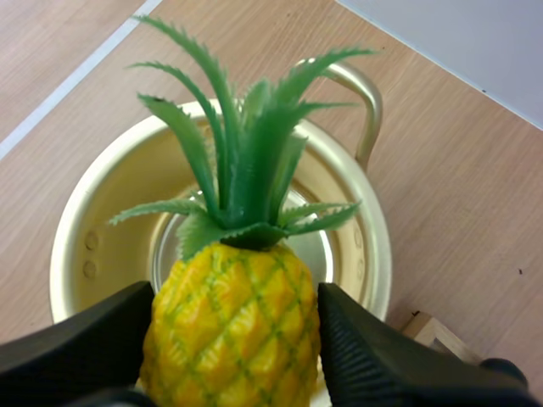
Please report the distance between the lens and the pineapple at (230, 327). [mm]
86 mm
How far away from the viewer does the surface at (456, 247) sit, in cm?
20.9 cm
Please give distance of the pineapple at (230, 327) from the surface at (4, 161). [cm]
28.3 cm
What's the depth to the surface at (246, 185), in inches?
3.8 in
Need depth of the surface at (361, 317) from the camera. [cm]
8.9 cm
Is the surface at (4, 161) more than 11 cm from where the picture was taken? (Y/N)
Y
